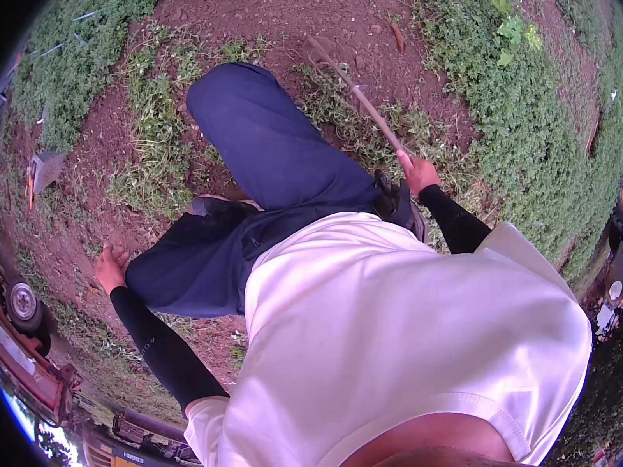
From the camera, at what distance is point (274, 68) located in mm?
589

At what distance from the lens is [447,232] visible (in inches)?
16.63

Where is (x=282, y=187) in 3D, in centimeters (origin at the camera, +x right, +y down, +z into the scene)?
(-4.7, -7.3, 37.3)

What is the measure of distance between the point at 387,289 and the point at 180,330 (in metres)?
1.293

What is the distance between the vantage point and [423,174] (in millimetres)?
493

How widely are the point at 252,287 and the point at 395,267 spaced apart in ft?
0.702

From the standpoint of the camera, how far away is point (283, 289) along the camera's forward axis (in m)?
0.299

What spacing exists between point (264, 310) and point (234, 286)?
187 millimetres

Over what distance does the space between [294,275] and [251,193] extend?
0.179 meters

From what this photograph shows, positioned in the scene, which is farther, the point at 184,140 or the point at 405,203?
the point at 184,140

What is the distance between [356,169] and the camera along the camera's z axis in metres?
0.410

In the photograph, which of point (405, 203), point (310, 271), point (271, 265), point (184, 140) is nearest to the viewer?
point (310, 271)

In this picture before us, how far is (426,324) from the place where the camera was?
0.540ft

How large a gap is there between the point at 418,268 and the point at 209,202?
69.4cm

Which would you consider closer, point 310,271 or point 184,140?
point 310,271

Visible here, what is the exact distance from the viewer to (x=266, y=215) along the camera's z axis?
42.6 cm

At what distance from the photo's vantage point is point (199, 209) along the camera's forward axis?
763 mm

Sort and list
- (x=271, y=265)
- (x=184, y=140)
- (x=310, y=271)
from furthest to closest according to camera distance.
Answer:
(x=184, y=140) → (x=271, y=265) → (x=310, y=271)

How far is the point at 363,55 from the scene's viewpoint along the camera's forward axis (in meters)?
0.586

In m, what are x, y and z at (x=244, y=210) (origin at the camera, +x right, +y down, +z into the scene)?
(-0.201, -0.069, 0.692)

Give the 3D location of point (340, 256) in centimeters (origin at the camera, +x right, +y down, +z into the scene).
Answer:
(3.6, 2.8, 28.9)

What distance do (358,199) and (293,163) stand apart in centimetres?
13.6
